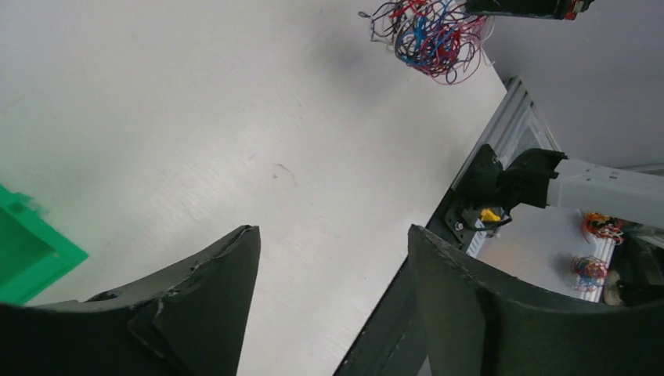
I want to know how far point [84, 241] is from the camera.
31.7 centimeters, roughly.
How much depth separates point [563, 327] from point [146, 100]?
Depth difference is 30.5 centimeters.
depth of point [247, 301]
12.6 centimeters or so.
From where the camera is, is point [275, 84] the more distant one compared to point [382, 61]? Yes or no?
no
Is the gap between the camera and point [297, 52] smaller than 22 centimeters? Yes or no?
no
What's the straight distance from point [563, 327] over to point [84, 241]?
~38.6 centimeters
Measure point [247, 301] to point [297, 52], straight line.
My estimate is 39.6 centimeters.
